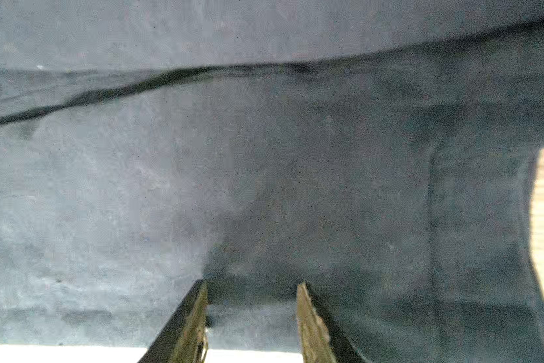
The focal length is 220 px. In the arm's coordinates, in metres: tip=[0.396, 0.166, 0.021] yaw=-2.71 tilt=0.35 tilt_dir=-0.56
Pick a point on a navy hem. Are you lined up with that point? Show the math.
Navy hem: pixel (476, 245)
Where the gripper would land: (255, 288)
Error right in the image: about 0.082 m
Error up in the image: about 0.026 m
Image right, in the arm's axes = (cos(yaw), sin(yaw)) = (cos(-2.71), sin(-2.71)) = (-0.908, -0.418)
Image up, in the arm's axes = (-sin(yaw), cos(yaw)) = (0.418, -0.908)
Move = error right * image right + error up * image up = 0.082 * (-0.908, -0.418) + 0.026 * (0.418, -0.908) = (-0.064, -0.058) m
New position = tip + move = (0.396, 0.166) + (-0.064, -0.058) = (0.332, 0.108) m
Length of the move = sqrt((-0.064)^2 + (-0.058)^2) = 0.086 m
Lined up (within 0.02 m)? 0.086 >= 0.02, so no
